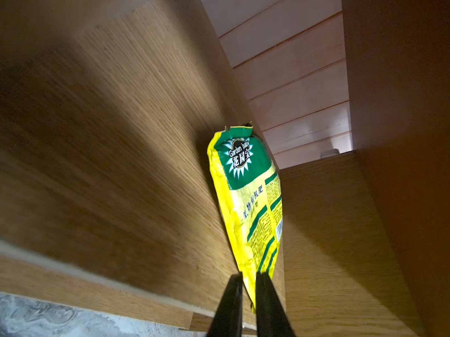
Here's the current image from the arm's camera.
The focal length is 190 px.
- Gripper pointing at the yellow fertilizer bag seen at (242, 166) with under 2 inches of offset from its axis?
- Yes.
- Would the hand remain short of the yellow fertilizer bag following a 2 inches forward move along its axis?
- Yes.
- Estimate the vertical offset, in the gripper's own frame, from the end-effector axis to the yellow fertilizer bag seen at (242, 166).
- Up 1.1 inches.
